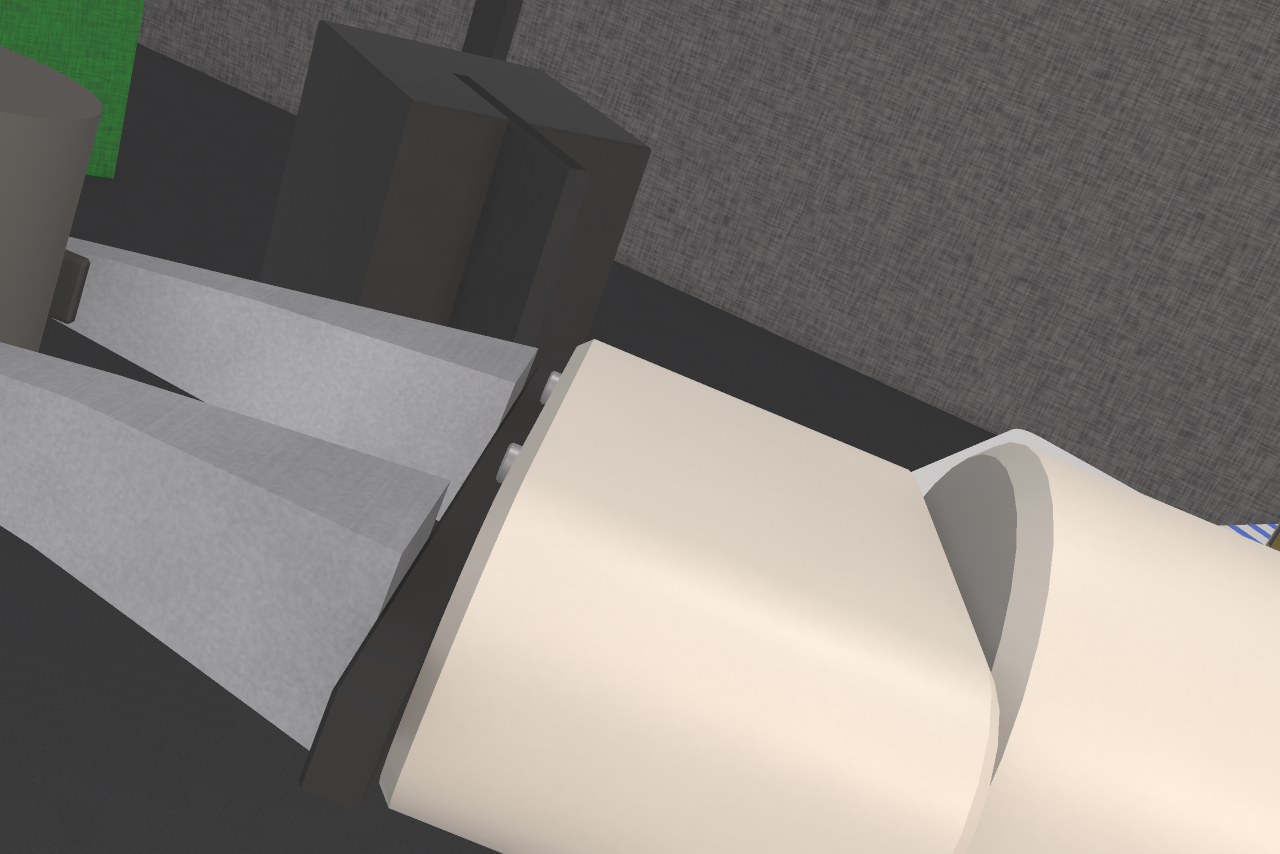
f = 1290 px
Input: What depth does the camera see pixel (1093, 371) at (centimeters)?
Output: Roughly 307.1 centimeters.
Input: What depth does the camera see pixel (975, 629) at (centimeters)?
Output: Roughly 15.2 centimeters.
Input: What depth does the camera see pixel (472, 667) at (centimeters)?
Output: Roughly 12.5 centimeters.
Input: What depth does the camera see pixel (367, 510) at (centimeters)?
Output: Roughly 13.3 centimeters.
